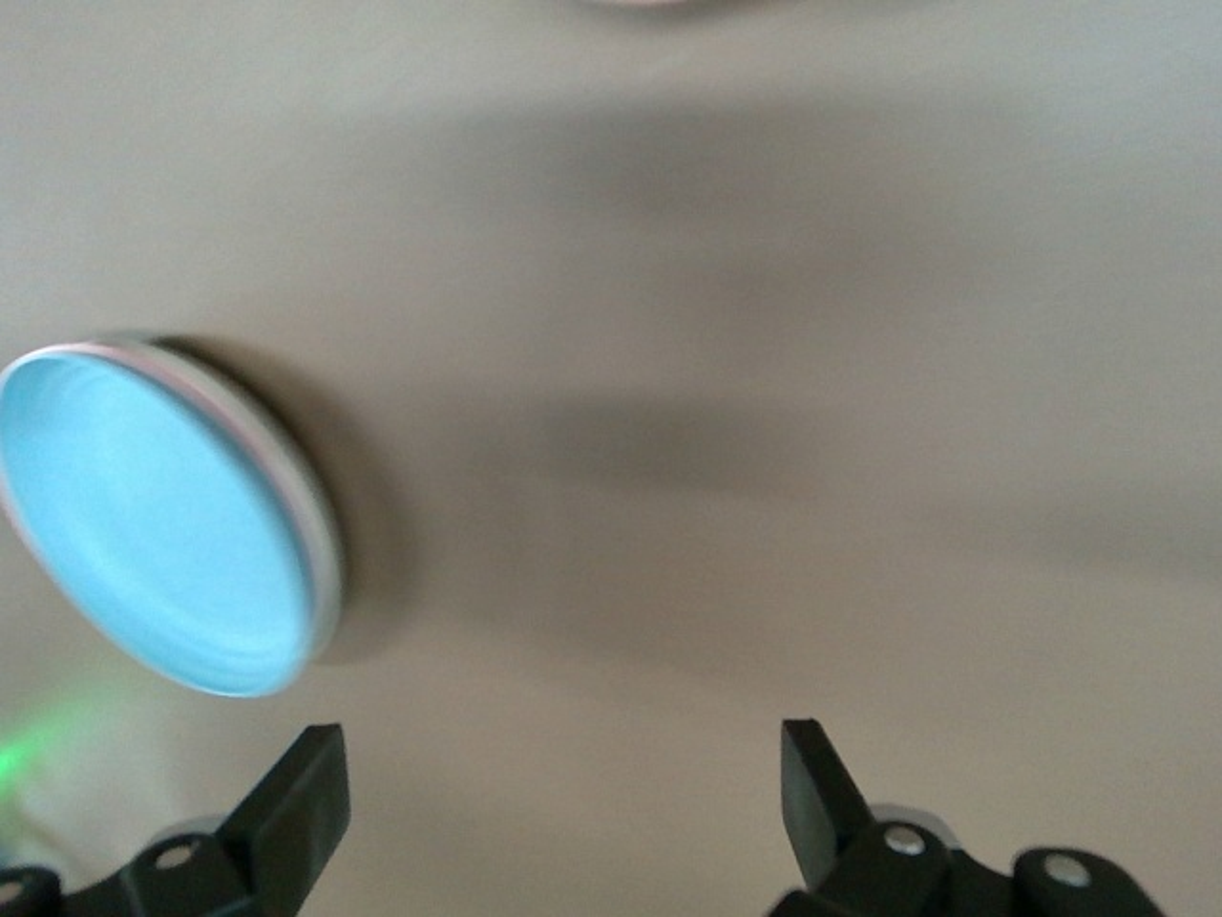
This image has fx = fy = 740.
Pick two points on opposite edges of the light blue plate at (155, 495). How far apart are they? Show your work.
Physical size ≈ 19.0 cm
Edge pixels: (27, 356), (306, 658)
Size in pixels = √((306 − 27)² + (658 − 356)²) = 411 px
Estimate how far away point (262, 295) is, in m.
0.337
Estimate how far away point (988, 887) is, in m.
0.100
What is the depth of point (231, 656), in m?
0.398
